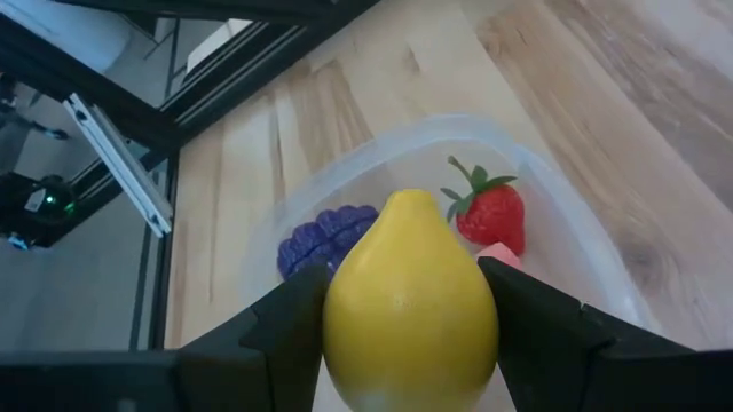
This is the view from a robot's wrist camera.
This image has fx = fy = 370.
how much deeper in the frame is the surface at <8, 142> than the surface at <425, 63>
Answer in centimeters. 280.7 cm.
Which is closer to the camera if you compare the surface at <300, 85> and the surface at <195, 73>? The surface at <300, 85>.
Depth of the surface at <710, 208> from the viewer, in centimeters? 15.1 cm.
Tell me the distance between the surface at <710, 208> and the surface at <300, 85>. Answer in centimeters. 30.0 cm.
